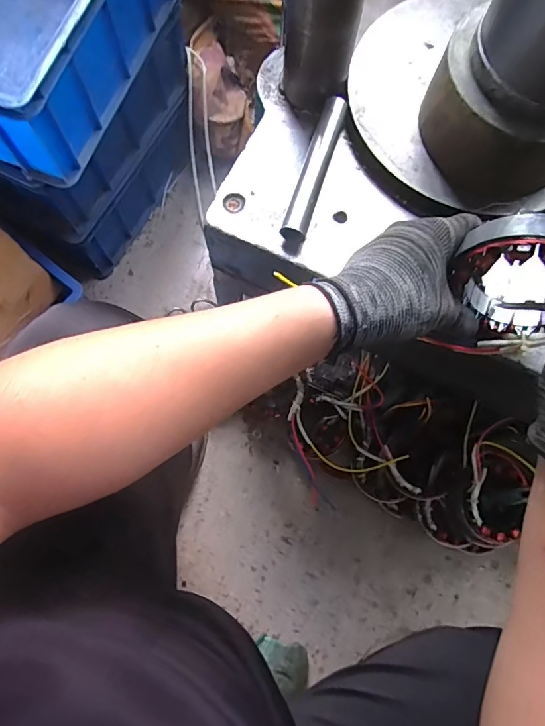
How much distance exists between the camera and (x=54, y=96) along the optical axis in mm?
499

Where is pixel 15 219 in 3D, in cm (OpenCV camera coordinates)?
(-44.3, -24.8, 76.3)

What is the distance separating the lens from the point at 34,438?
23.6cm

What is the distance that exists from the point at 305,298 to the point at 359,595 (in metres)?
0.648

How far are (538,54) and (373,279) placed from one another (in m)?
0.211

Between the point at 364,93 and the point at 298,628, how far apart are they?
77.2cm

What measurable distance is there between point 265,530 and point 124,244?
61.1cm

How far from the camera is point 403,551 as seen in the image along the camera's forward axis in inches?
30.20

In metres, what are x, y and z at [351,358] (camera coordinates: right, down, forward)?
(0.131, -0.007, 0.731)

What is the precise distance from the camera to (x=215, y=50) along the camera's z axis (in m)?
0.835

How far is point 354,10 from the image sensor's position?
1.204 ft

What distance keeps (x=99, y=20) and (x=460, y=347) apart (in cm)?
56.5

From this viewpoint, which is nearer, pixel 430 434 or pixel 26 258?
pixel 26 258

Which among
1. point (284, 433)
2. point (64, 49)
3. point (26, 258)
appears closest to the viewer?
point (64, 49)

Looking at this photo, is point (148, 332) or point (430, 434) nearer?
point (148, 332)

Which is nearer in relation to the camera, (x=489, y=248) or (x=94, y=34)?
(x=489, y=248)

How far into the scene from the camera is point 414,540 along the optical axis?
0.772 metres

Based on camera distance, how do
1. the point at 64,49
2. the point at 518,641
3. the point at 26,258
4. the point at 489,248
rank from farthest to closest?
the point at 26,258 > the point at 64,49 > the point at 489,248 > the point at 518,641

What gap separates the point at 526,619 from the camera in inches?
9.91

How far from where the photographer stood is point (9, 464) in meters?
0.232

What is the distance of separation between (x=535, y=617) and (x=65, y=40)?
664 mm

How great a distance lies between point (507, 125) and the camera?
34.4 centimetres

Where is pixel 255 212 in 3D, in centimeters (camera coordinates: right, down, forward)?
(-1.6, -14.3, 42.0)
